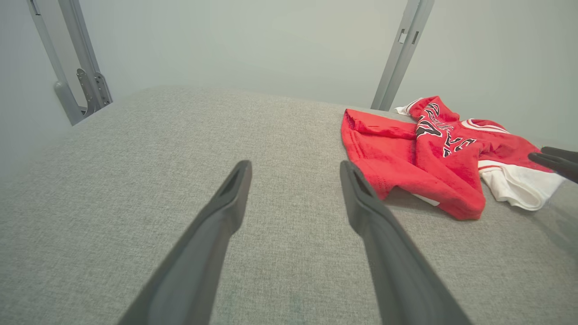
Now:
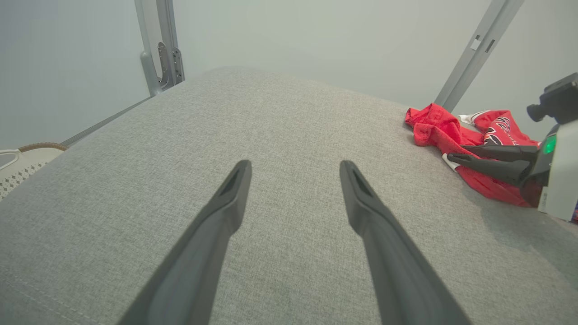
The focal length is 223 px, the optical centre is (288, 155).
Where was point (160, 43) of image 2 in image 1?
[78, 70]
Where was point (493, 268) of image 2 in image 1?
[443, 270]
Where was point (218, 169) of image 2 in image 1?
[124, 218]
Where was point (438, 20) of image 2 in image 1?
[364, 19]
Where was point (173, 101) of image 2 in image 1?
[75, 140]
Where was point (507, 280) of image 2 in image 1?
[458, 280]
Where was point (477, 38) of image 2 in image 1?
[403, 31]
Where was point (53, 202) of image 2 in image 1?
out of view
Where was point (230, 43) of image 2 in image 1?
[159, 60]
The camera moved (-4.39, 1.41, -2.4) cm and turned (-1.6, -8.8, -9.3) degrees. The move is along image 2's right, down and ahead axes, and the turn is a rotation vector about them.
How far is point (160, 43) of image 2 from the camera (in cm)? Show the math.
In image 1: (78, 70)
Lens distortion: too large to triangulate
Depth: about 76.1 cm
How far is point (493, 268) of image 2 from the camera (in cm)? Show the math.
In image 1: (443, 270)
Lens distortion: too large to triangulate
Depth: about 19.2 cm
